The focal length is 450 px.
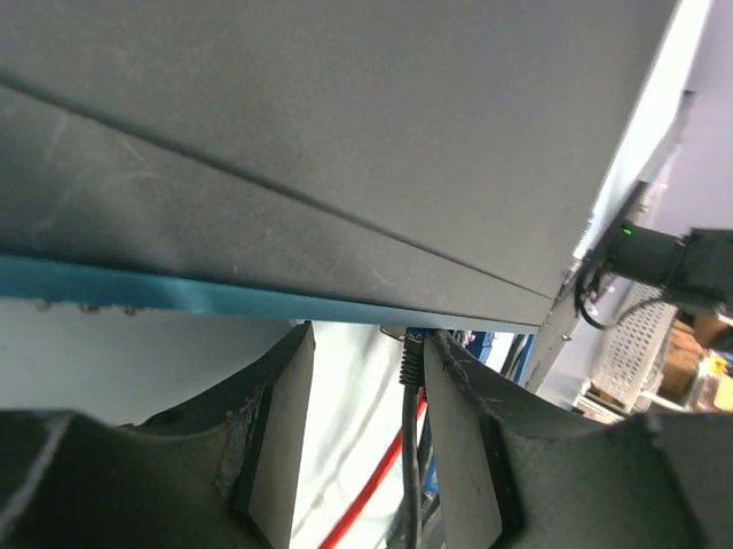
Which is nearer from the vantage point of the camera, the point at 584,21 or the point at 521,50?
the point at 521,50

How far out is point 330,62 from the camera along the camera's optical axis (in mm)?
67

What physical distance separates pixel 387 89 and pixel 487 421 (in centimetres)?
5.9

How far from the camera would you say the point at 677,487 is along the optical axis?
0.031m

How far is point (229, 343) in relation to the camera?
130mm

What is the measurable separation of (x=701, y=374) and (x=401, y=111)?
4396 millimetres

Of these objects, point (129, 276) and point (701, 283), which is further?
point (701, 283)

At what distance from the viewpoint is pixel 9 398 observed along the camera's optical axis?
0.089 metres

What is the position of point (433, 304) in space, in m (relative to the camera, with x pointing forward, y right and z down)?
(0.126, 0.018, 0.008)

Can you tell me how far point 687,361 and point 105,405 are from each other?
4435 millimetres

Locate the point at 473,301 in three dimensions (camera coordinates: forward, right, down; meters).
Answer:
(0.149, 0.034, 0.008)

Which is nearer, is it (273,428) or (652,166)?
(273,428)

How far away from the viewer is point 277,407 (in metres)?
0.093

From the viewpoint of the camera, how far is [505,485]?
0.193 feet

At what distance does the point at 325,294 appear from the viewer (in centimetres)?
8.7

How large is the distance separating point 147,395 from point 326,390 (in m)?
0.077

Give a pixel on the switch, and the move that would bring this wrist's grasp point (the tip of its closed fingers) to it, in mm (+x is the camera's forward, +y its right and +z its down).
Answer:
(344,137), offset (-75, -3, -41)

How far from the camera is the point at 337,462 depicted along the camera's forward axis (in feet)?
0.680
